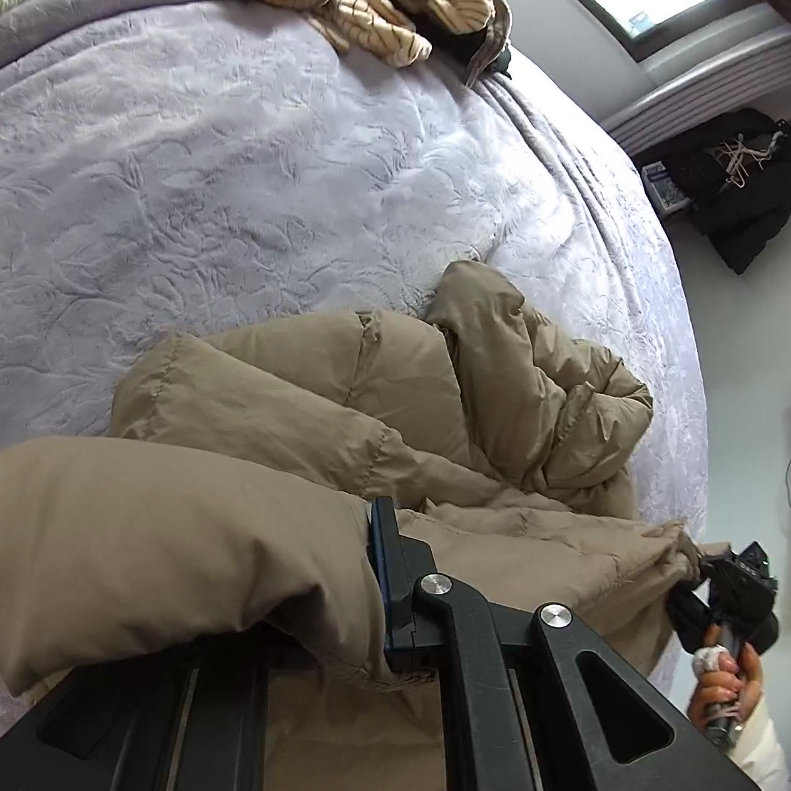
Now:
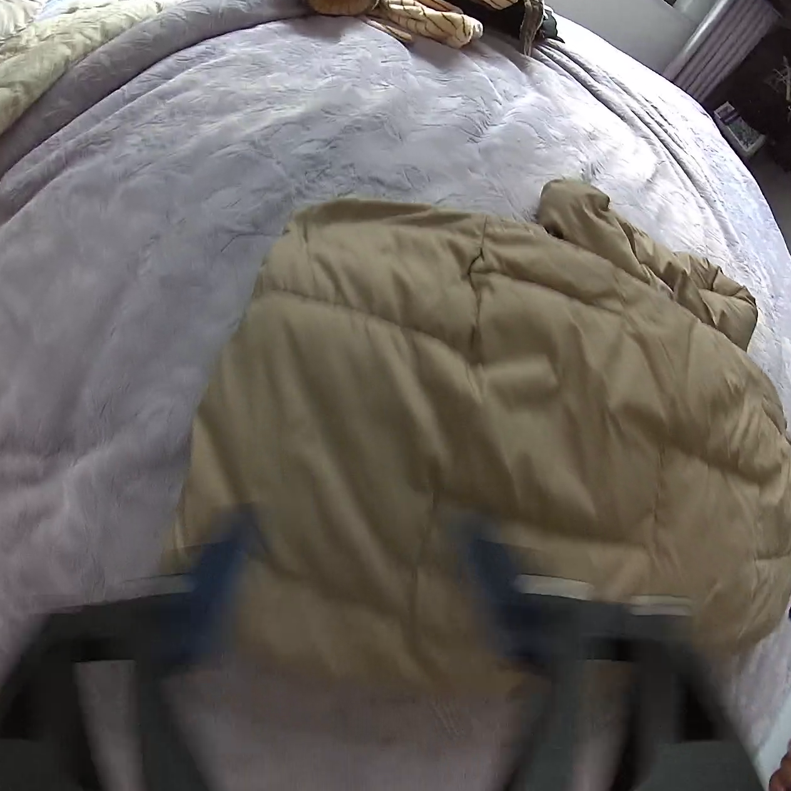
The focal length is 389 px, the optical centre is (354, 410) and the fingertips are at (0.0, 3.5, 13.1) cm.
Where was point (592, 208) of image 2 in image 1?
[501, 311]
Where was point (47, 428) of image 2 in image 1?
out of view
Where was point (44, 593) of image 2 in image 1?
out of view
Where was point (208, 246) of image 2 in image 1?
[43, 311]
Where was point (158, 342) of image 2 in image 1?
out of view
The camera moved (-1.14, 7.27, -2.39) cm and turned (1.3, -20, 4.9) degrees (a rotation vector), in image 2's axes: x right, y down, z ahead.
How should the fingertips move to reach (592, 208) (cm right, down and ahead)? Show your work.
In image 1: (501, 311)
Lens distortion: too large to triangulate
Depth ≈ 20.5 cm
Right of the camera ≈ 16.5 cm
Down from the camera ≈ -14.0 cm
From the fingertips = (right, down, depth) - fingertips = (16.5, -14.0, 20.5) - (0.0, 3.5, 13.1) = (16.5, -17.5, 7.4) cm
Between the fingers? no
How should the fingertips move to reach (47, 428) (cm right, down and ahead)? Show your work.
In image 1: out of view, so can't triangulate
Depth ≈ 19.5 cm
Right of the camera ≈ -20.0 cm
Down from the camera ≈ 1.2 cm
From the fingertips = (right, down, depth) - fingertips = (-20.0, 1.2, 19.5) - (0.0, 3.5, 13.1) = (-20.0, -2.3, 6.4) cm
Between the fingers? no
